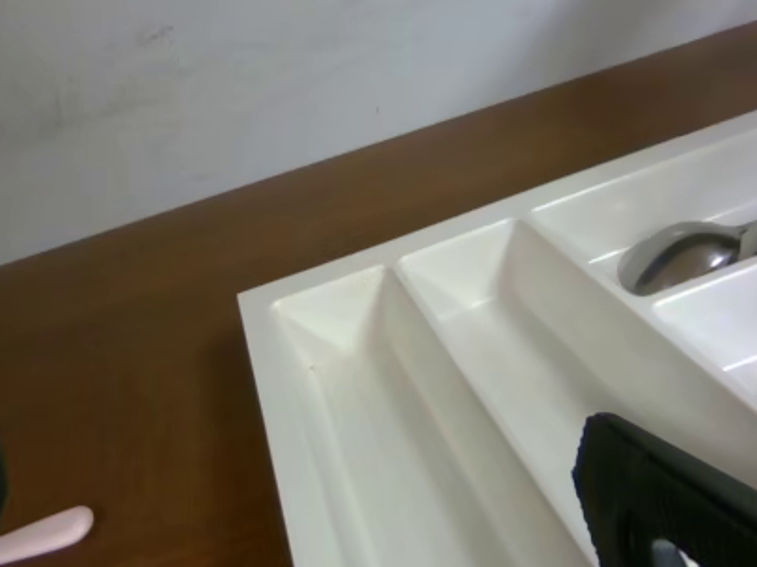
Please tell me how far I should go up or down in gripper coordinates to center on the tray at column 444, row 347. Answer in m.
0.11 down
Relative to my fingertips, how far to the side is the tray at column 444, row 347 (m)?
0.07 right
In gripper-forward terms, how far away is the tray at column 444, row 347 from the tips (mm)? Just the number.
174
